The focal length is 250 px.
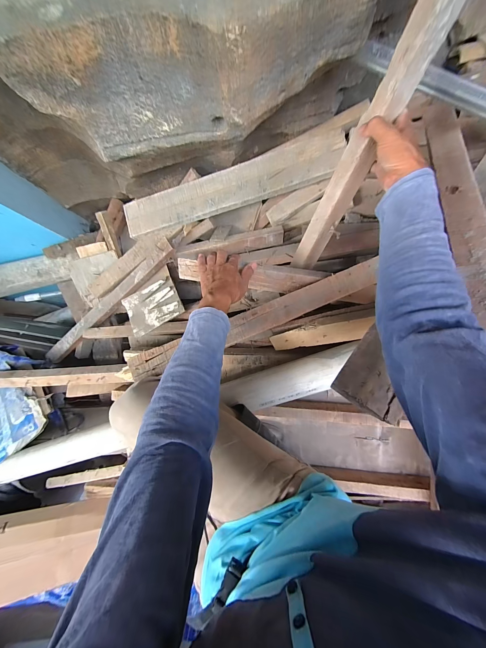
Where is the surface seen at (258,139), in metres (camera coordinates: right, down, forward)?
(0.052, -0.606, 0.812)

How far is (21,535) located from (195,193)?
1333 mm

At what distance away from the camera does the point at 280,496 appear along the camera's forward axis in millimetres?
443

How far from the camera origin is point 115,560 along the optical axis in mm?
198

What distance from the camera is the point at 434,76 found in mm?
507

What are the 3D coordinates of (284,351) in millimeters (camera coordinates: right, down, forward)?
(114, 76, 675)

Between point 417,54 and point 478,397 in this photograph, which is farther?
point 417,54

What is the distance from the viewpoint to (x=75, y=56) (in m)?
0.420

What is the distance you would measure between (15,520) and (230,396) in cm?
95.9

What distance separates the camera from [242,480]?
44.1 cm

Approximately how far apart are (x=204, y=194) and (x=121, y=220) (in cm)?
40.2

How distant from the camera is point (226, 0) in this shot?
1.180ft

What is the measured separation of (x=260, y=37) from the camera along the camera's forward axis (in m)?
0.386

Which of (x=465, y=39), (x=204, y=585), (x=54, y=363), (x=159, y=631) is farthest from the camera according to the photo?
(x=54, y=363)

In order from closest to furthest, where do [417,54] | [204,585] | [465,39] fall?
[417,54], [204,585], [465,39]

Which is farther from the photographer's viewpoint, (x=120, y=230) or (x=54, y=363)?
(x=54, y=363)

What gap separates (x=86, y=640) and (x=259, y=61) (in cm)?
72.0

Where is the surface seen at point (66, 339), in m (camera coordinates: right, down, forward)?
(-0.736, 0.065, 1.029)

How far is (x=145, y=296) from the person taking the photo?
86.8cm

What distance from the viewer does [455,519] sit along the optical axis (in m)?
0.175

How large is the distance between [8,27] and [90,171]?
1.638 feet

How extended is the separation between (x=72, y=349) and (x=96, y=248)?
0.448m
